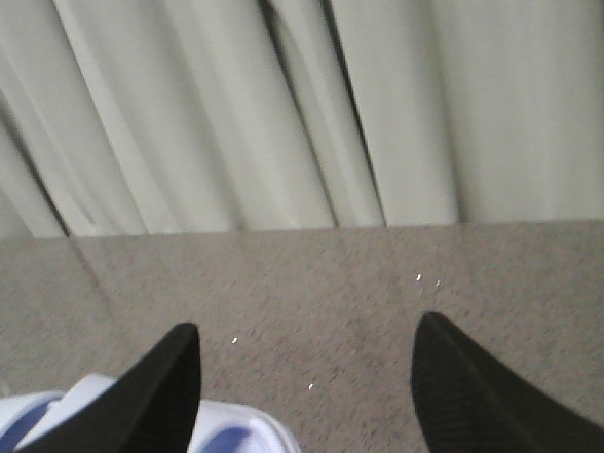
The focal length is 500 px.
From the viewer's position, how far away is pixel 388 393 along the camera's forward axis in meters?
0.423

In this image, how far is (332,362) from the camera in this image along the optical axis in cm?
47.7

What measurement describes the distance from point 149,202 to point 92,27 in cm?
27.8

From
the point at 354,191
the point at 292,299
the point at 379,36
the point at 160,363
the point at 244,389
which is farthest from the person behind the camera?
the point at 354,191

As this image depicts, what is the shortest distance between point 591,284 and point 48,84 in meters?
0.775

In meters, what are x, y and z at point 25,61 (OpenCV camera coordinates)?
(-0.416, -0.249, 0.763)

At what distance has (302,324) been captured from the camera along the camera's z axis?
540 mm

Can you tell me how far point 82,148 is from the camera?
827 millimetres

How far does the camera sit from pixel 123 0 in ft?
2.161

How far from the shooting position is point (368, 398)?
0.427 m

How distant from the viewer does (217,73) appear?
2.205 feet

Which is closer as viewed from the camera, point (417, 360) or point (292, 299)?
point (417, 360)

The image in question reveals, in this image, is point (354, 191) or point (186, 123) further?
point (186, 123)

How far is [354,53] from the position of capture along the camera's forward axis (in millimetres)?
558

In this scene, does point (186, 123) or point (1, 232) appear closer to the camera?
point (186, 123)

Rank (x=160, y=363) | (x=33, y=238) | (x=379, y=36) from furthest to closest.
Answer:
(x=33, y=238)
(x=379, y=36)
(x=160, y=363)

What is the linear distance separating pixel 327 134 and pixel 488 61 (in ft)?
0.675

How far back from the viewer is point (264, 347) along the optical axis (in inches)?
20.68

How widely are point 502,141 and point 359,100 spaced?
0.557 feet

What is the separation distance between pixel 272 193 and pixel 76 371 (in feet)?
1.109

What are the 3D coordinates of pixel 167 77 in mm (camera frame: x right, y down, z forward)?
(-188, -209, 706)

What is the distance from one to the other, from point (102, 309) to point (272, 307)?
26.8 centimetres

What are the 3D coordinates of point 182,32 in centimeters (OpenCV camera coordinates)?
(-16.2, -26.3, 68.2)
